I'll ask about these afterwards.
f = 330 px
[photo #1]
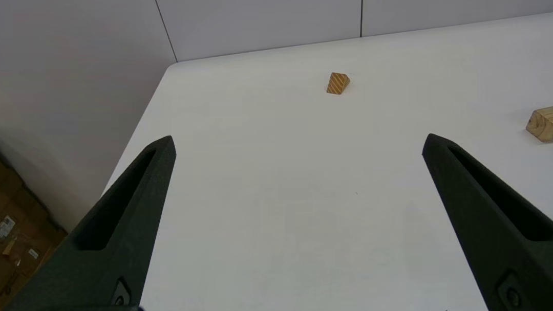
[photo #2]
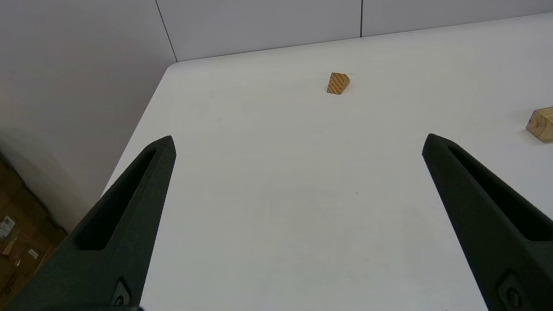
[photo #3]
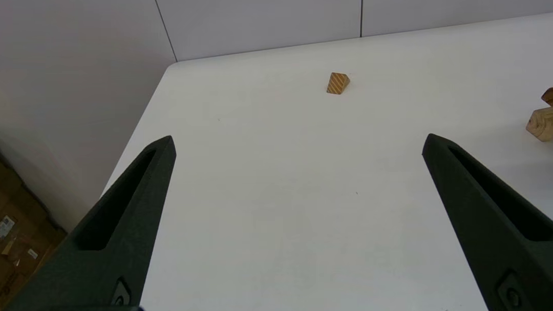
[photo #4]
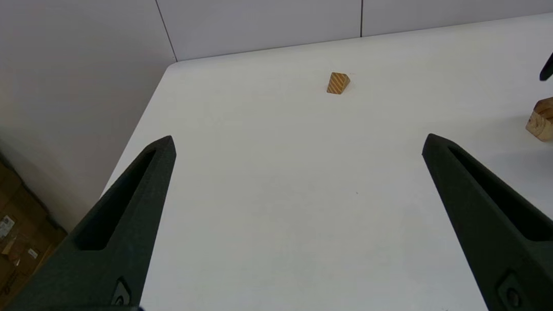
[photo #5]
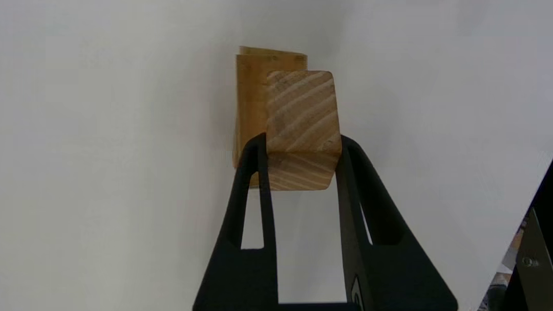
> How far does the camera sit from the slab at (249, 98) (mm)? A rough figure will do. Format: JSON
{"estimate_mm": 162}
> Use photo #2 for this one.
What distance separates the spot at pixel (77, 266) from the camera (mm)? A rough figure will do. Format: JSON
{"estimate_mm": 68}
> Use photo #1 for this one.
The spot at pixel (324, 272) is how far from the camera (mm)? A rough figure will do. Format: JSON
{"estimate_mm": 308}
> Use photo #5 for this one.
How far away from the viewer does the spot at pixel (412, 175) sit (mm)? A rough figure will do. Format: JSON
{"estimate_mm": 206}
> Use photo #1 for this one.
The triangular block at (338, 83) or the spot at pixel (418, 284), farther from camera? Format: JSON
{"estimate": "triangular block at (338, 83)"}
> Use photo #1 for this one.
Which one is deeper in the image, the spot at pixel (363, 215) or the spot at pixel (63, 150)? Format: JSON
{"estimate": "spot at pixel (63, 150)"}
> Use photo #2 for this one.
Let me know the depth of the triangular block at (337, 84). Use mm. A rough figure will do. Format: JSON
{"estimate_mm": 538}
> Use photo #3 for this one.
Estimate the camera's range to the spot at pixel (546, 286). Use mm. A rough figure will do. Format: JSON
{"estimate_mm": 65}
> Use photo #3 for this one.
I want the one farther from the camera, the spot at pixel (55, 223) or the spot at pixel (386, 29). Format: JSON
{"estimate": "spot at pixel (55, 223)"}
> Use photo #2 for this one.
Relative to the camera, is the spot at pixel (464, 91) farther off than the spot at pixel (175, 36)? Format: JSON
{"estimate": false}
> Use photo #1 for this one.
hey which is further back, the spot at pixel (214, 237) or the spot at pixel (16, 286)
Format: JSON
{"estimate": "spot at pixel (16, 286)"}
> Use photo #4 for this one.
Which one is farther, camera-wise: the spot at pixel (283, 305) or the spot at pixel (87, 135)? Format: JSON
{"estimate": "spot at pixel (87, 135)"}
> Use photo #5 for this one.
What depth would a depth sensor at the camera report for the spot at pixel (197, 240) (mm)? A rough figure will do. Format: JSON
{"estimate_mm": 203}
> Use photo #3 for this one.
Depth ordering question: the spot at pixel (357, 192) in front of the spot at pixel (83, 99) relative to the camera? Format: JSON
{"estimate": true}
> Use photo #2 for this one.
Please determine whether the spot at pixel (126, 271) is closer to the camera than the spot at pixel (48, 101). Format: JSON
{"estimate": true}
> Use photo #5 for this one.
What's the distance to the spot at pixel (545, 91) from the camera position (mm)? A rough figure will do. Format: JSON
{"estimate_mm": 198}
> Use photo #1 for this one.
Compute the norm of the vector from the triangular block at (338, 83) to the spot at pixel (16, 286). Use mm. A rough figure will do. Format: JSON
{"estimate_mm": 1140}
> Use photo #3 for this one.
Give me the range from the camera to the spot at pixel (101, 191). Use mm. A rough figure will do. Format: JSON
{"estimate_mm": 1016}
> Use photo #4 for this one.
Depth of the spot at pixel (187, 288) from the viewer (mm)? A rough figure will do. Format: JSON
{"estimate_mm": 314}
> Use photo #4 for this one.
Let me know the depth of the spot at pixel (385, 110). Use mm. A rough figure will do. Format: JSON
{"estimate_mm": 491}
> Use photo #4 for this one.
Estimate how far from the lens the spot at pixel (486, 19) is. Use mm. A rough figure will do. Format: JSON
{"estimate_mm": 680}
